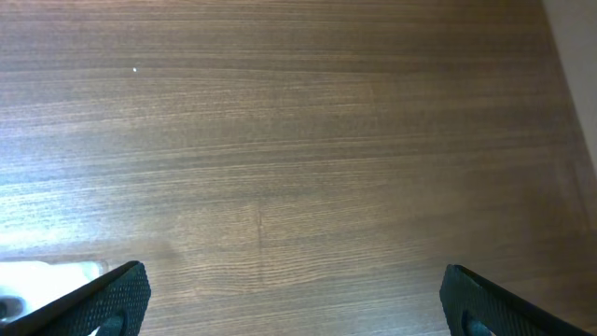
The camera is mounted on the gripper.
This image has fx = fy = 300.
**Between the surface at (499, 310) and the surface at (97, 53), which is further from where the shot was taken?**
The surface at (97, 53)

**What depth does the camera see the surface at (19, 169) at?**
13.1 inches

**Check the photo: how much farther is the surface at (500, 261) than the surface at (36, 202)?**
2.5 inches

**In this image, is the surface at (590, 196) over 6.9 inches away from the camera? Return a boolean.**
True

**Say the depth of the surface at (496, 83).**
17.4 inches

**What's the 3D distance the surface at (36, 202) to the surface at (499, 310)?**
16.6 inches

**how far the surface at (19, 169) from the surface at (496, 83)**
24.7 inches

